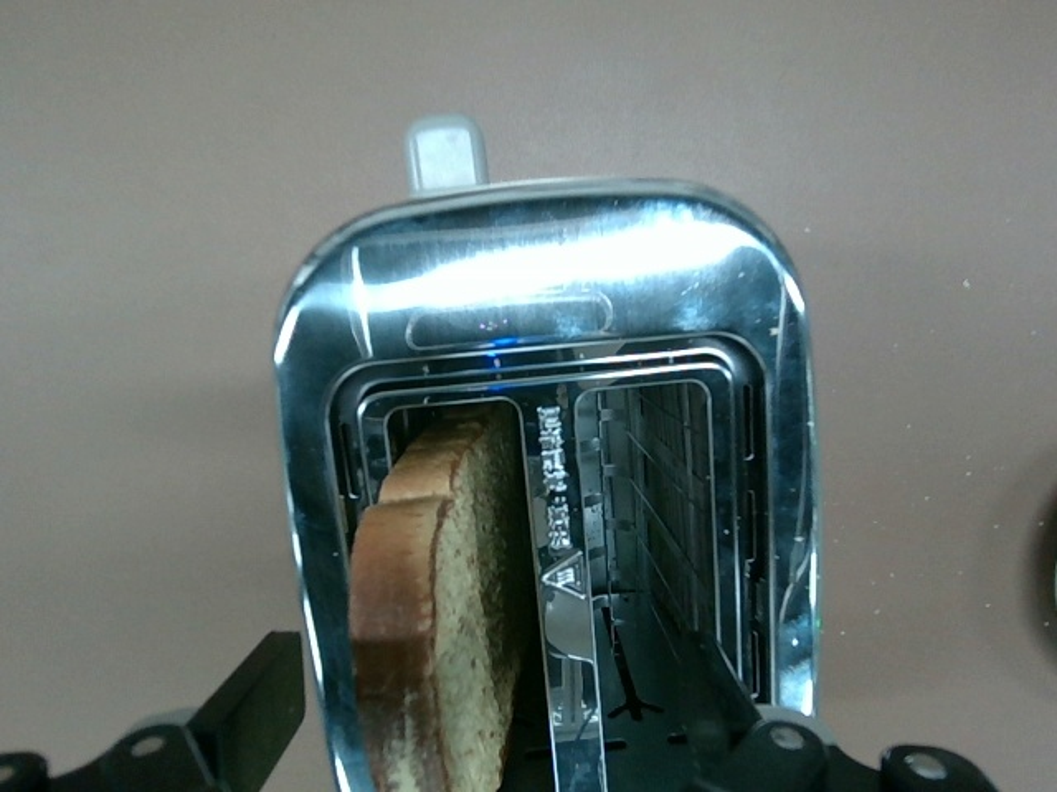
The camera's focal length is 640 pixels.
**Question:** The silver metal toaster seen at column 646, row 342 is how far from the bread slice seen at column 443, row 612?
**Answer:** 8.5 cm

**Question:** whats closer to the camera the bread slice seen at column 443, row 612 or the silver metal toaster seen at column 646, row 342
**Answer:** the bread slice

